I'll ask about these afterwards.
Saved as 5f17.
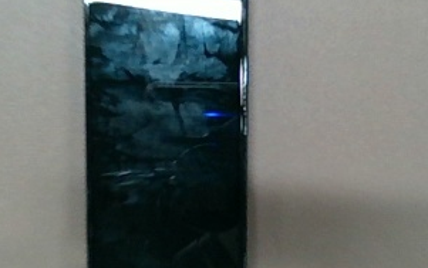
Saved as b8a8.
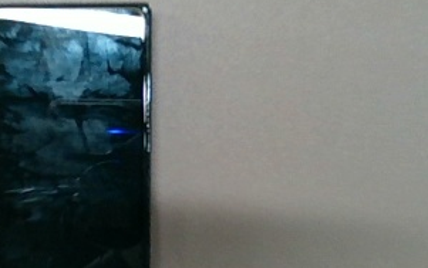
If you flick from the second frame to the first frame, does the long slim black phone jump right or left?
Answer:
Right.
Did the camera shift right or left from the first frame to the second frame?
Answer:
Right.
